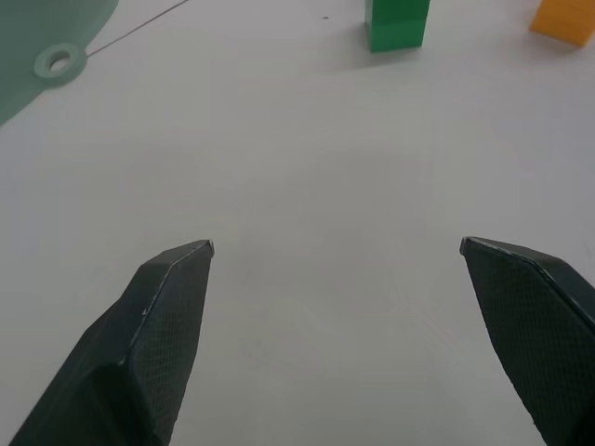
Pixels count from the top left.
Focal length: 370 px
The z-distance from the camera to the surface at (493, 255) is 86 millimetres.
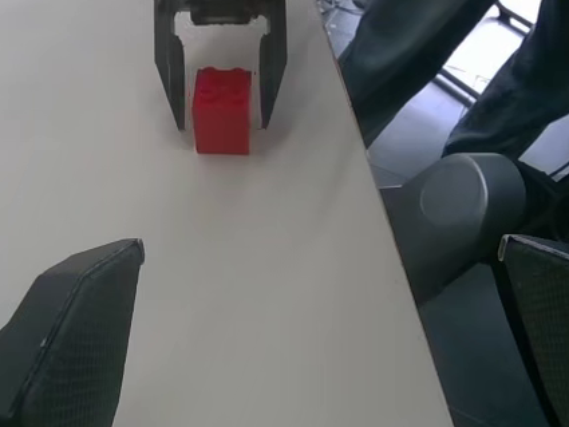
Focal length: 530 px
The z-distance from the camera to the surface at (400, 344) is 258 millimetres.
